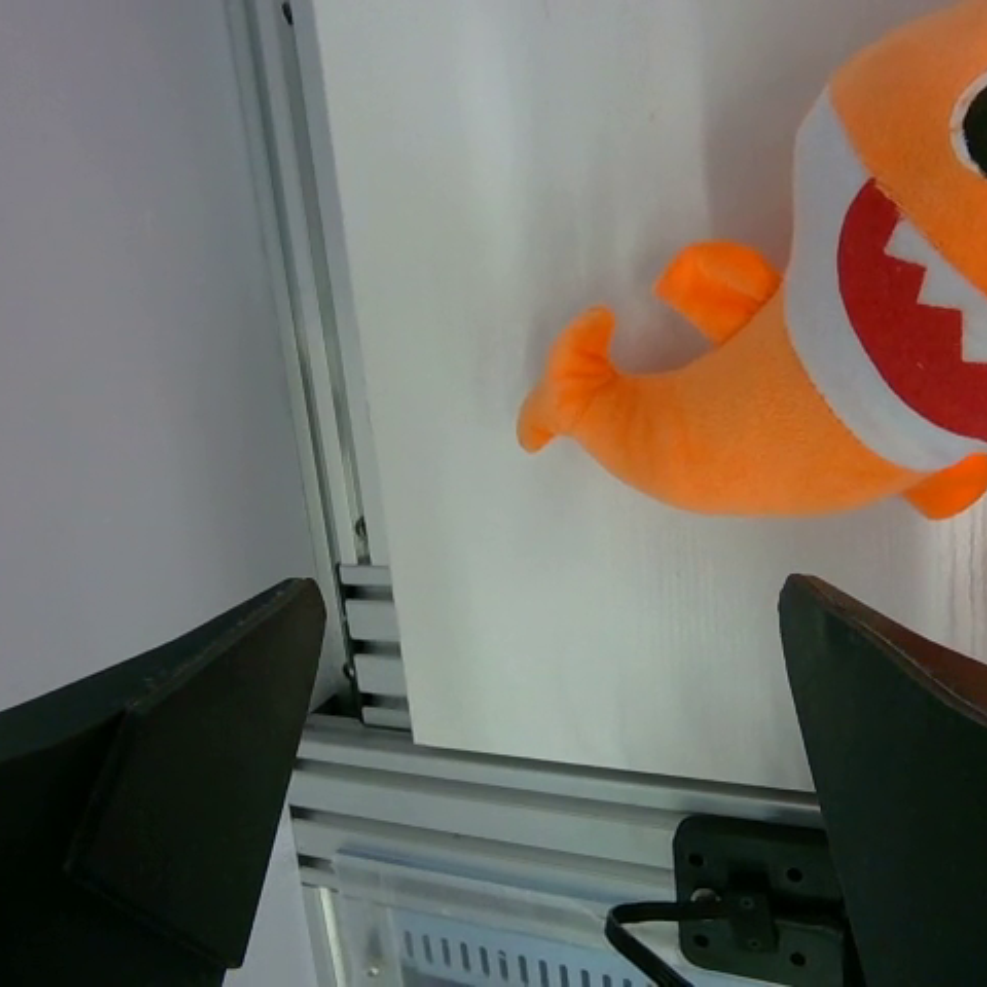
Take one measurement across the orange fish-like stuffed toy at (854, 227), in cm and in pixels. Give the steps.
Actual size ≈ 11.9 cm
Endpoints: (854, 60), (854, 506)
Apparent size = 506 - 60 = 446 px
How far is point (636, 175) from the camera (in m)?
0.290
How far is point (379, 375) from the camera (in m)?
0.349
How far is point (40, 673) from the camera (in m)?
0.303
